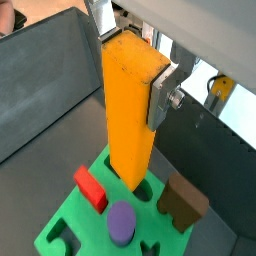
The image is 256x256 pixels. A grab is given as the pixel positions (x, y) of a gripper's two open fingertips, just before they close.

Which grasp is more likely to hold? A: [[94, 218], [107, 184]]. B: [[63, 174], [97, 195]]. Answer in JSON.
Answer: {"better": "A", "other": "finger_hits_object"}

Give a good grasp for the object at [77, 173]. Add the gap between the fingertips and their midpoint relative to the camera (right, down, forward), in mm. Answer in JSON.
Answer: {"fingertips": [[83, 203], [100, 179]], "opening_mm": 48, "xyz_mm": [-68, 96, 316]}

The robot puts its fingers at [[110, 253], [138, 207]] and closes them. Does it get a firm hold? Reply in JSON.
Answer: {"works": true}

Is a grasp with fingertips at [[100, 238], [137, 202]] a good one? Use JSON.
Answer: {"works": true}

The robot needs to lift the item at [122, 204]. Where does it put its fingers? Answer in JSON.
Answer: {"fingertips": [[101, 226], [140, 222]]}

